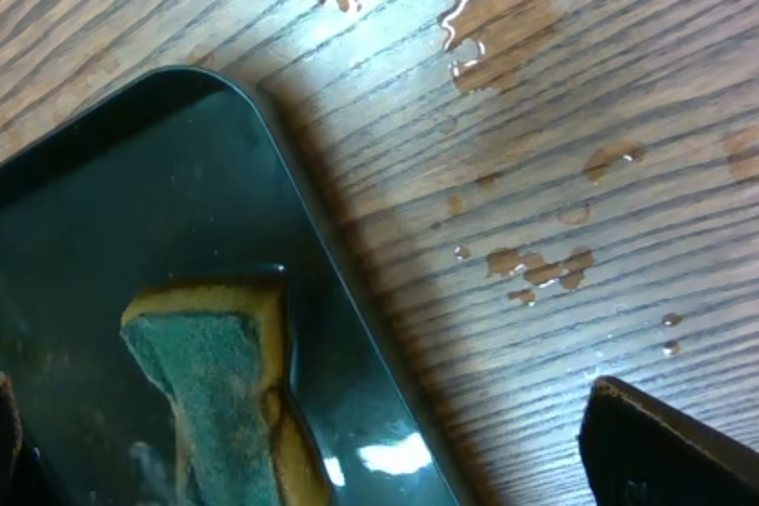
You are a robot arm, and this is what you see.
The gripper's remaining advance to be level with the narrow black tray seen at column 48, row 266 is 12.5 cm.
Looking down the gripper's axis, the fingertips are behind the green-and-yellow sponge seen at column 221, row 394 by 7.7 cm.
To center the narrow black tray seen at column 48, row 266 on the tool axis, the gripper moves 9.8 cm to the left and 5.2 cm down.
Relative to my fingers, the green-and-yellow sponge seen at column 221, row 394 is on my left.
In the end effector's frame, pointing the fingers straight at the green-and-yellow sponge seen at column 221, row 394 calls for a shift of 2.5 cm to the left and 7.0 cm down.
